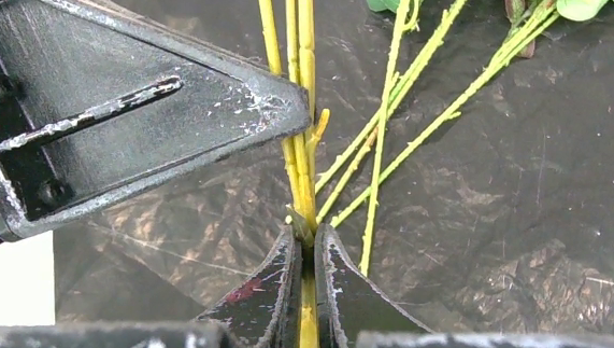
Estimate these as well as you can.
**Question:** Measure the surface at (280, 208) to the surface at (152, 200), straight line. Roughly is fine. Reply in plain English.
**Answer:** 107 mm

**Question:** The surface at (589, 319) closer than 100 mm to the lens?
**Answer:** no

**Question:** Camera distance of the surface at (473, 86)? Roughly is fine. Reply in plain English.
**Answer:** 351 mm, roughly.

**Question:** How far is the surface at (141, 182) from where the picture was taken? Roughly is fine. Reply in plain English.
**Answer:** Roughly 124 mm.

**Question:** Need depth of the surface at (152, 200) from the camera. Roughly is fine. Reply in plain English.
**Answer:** The depth is 381 mm.

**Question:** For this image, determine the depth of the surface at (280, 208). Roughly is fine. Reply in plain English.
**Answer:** Approximately 359 mm.

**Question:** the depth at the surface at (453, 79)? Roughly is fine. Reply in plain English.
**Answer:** 366 mm, roughly.

